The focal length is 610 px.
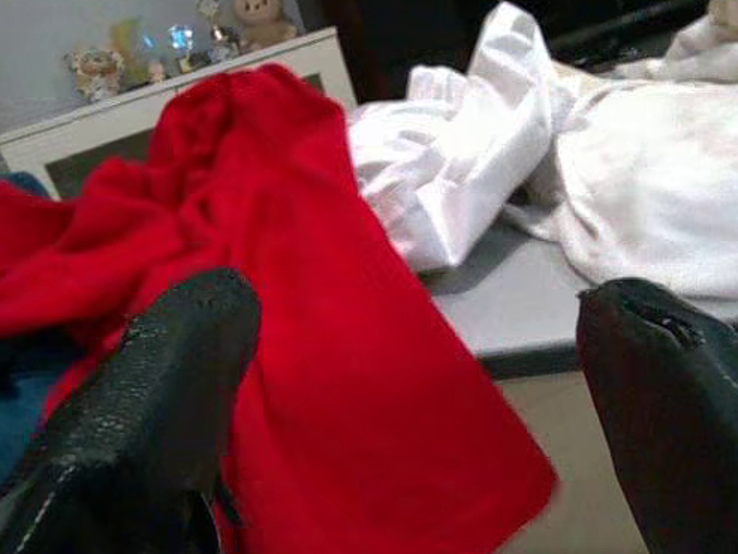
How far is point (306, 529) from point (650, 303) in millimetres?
225

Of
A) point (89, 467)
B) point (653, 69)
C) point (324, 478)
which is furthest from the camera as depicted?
point (653, 69)

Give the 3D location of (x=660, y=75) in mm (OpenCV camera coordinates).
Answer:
(298, -205, 615)

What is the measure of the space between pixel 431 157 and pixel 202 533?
300 mm

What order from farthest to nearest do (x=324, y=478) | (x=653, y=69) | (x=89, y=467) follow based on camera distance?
1. (x=653, y=69)
2. (x=324, y=478)
3. (x=89, y=467)

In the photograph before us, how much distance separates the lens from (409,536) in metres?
0.286

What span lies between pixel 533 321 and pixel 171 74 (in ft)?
4.970

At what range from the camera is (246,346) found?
0.327 ft

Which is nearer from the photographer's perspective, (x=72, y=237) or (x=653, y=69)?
(x=72, y=237)

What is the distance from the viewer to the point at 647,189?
31.7cm

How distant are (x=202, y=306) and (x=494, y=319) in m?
0.230

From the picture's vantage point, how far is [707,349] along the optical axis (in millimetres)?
72

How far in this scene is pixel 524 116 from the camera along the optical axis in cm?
36.8

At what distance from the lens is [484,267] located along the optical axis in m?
0.351

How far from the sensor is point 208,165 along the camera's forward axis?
1.520 ft

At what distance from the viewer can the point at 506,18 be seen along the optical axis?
0.396 m

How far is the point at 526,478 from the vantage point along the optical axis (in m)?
0.293

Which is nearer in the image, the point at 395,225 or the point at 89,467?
the point at 89,467

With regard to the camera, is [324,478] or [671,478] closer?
[671,478]

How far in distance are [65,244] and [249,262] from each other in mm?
122

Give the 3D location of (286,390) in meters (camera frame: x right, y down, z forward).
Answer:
(-0.038, 0.053, 0.287)

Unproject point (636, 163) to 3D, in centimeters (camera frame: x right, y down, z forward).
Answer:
(15.2, -6.4, 34.4)

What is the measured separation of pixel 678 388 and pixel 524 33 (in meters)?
0.376
